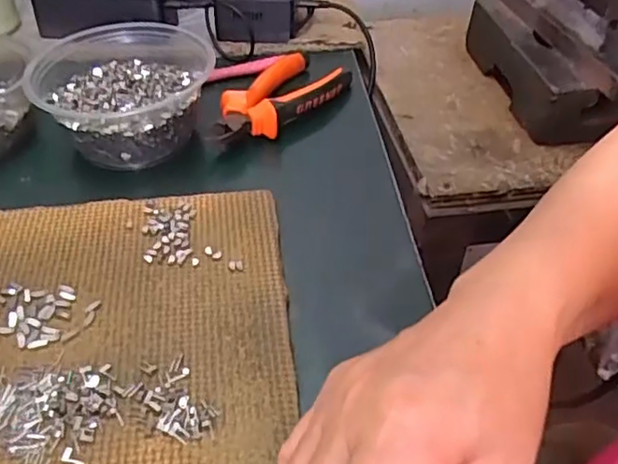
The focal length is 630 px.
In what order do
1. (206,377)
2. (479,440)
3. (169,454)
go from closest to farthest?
(479,440), (169,454), (206,377)

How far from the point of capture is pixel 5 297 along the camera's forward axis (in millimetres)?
358

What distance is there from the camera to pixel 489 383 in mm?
233

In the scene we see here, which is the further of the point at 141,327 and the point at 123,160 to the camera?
the point at 123,160

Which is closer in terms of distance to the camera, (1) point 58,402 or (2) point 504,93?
(1) point 58,402

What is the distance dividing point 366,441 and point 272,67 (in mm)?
372

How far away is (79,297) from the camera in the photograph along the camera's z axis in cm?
36.0

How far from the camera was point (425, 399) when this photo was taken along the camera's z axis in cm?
22.2

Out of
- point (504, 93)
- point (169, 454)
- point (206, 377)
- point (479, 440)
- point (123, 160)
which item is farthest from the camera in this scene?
point (504, 93)

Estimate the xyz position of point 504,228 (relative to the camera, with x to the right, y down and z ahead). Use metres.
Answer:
(0.151, -0.003, 0.497)

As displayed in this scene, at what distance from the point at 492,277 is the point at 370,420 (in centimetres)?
9.2

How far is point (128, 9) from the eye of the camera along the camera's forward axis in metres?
0.56

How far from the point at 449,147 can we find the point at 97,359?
31.6 cm

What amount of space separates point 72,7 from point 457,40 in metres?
0.38

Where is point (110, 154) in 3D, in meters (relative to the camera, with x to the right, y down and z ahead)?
(-0.143, -0.056, 0.446)

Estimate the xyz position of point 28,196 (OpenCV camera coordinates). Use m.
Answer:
(-0.216, -0.027, 0.478)

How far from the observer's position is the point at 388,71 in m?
0.60

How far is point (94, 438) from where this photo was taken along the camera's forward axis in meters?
0.30

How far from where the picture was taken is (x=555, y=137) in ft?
1.69

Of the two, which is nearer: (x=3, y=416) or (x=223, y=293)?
(x=3, y=416)

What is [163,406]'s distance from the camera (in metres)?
0.31

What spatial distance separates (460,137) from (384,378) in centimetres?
33.1

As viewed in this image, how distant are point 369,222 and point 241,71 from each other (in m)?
0.20
